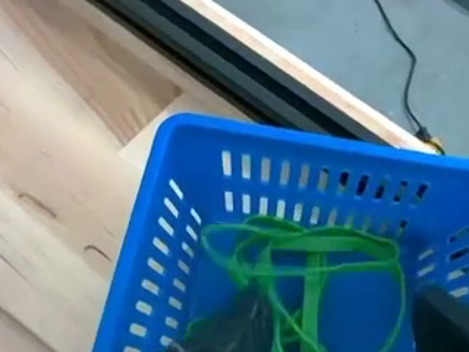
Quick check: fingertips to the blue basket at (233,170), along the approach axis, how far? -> 7.3 cm
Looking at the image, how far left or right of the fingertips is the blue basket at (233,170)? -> left: 3.6 cm
